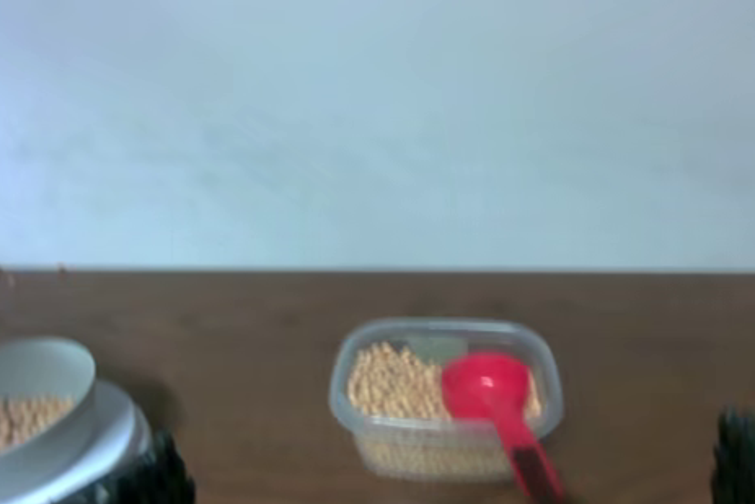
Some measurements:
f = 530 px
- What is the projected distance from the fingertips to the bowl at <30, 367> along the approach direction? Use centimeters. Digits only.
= 24.5
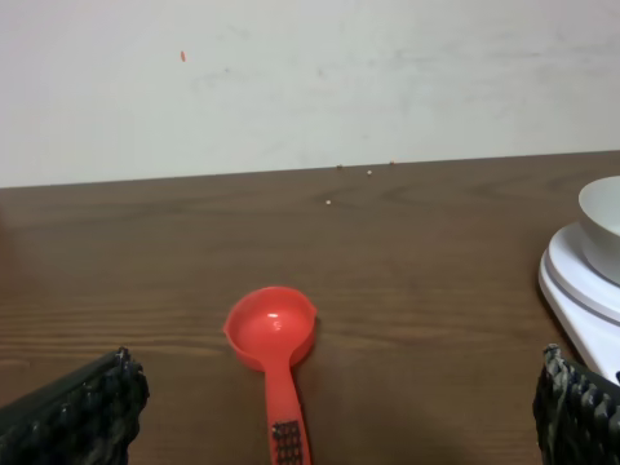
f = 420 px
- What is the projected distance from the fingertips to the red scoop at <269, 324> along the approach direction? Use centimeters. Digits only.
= 18.8
